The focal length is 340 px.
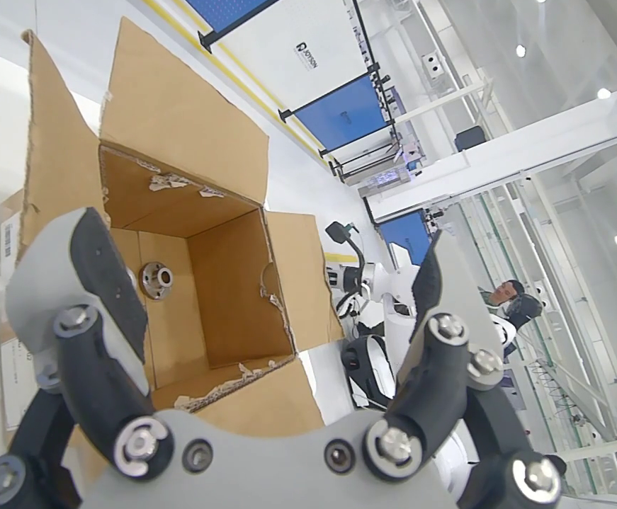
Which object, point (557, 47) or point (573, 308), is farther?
point (573, 308)

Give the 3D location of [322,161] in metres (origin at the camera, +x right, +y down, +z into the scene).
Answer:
(0.212, -1.336, 4.824)

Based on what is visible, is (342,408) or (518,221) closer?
(342,408)

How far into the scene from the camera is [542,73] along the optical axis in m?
6.243

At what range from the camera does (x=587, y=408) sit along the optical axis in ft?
23.229

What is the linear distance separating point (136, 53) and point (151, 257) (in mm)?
298

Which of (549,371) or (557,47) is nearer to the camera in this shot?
(557,47)

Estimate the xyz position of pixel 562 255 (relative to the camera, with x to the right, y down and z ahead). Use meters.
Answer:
(4.941, 0.022, 6.994)

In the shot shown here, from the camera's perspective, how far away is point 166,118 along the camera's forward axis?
1.084ft

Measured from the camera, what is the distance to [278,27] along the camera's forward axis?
236.4 cm

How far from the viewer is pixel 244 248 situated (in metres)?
0.542

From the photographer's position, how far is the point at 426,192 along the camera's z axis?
6345mm

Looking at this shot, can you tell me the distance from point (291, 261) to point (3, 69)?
18.69 inches

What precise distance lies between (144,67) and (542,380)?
30.115 ft

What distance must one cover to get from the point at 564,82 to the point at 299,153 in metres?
5.465

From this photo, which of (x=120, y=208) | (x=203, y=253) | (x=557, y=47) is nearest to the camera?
(x=120, y=208)

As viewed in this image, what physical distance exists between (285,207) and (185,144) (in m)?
2.633

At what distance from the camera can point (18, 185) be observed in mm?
335

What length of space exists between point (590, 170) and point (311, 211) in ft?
20.260

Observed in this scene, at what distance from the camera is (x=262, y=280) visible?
53.0 cm

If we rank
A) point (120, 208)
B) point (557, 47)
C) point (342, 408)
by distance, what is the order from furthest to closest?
point (557, 47), point (342, 408), point (120, 208)

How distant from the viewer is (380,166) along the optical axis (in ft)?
18.705

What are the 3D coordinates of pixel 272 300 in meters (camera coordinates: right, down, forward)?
(-0.054, 0.069, 0.521)
